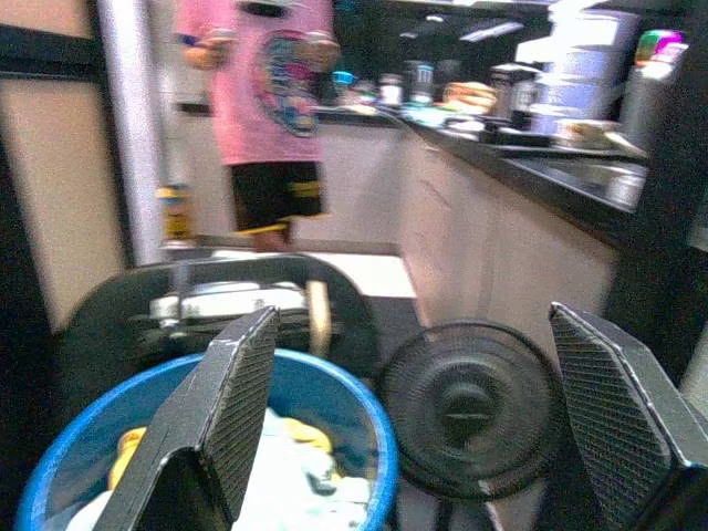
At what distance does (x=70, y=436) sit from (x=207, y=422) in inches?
17.70

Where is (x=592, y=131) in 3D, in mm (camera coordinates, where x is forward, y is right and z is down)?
(1389, 732, -424)

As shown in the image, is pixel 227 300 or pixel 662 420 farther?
pixel 227 300

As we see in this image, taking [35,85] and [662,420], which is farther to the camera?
[35,85]

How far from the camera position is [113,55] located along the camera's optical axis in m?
1.108

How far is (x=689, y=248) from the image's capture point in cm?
45.2

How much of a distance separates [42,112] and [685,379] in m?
1.189

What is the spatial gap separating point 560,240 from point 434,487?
498 millimetres

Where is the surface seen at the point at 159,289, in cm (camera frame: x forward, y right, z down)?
(58.8, -26.2, 3.0)

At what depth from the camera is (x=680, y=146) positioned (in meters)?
0.464

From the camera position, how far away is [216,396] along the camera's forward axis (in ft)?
0.240

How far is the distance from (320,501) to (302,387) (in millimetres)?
127

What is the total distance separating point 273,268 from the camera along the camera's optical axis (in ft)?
2.101

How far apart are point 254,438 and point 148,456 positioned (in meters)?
0.028

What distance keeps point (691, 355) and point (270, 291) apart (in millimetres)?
491

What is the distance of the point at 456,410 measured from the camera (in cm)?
77.9

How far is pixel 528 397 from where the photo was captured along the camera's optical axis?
75.9 centimetres

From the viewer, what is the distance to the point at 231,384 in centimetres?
7.8

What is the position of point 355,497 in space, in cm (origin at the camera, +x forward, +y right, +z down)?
(44.6, -0.3, 23.1)

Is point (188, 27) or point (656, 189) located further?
point (188, 27)

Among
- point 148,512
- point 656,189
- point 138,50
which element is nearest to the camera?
point 148,512

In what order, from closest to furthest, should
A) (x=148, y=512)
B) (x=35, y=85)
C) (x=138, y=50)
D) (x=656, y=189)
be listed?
(x=148, y=512) < (x=656, y=189) < (x=35, y=85) < (x=138, y=50)

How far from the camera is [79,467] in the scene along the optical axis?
419 millimetres
